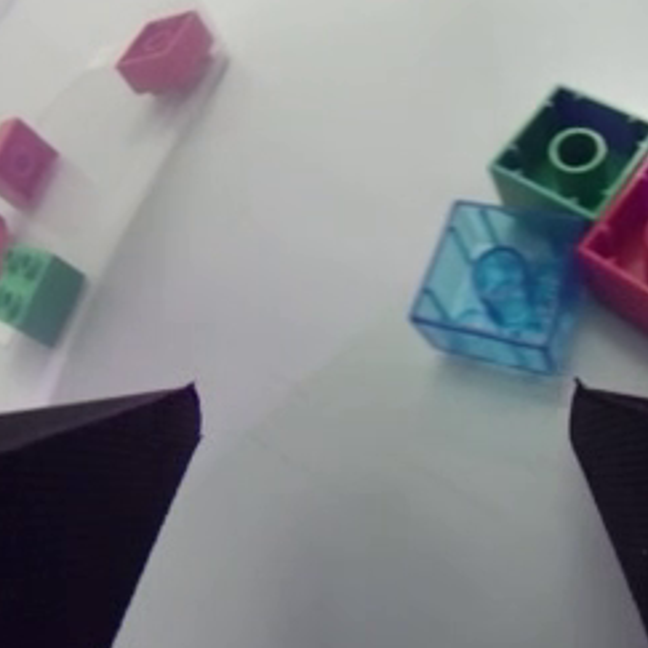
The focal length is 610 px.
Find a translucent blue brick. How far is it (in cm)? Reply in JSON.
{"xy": [500, 289], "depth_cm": 13.6}
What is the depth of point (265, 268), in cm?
18.4
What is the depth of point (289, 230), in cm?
18.8
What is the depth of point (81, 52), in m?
0.184
